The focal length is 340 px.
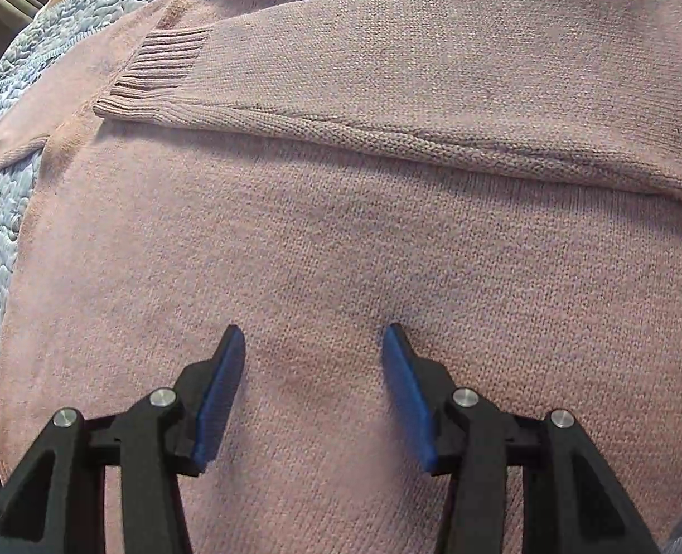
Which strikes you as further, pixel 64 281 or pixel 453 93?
pixel 64 281

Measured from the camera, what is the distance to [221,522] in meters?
0.115

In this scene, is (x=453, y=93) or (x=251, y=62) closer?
(x=453, y=93)

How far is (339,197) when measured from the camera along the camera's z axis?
0.133 metres

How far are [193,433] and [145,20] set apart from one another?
0.345 meters

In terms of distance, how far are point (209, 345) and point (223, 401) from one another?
0.047 metres

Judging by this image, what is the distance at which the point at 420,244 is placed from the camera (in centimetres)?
12.0

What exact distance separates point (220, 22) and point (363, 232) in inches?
7.88

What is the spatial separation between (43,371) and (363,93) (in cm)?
25.5

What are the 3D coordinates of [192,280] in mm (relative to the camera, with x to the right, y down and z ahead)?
(-66, 2, 143)

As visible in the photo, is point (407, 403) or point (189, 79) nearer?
point (407, 403)

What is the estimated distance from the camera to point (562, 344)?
9.7cm

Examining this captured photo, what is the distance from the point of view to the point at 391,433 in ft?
0.356

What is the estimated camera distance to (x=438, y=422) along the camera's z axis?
0.248ft

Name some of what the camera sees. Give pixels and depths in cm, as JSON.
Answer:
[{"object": "dusty-pink knitted sweater", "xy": [369, 231], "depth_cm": 12.7}]

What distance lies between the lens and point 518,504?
0.089 metres

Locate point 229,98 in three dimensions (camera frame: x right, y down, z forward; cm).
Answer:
(-5.9, -9.6, 16.0)

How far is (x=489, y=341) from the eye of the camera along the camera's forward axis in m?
0.106
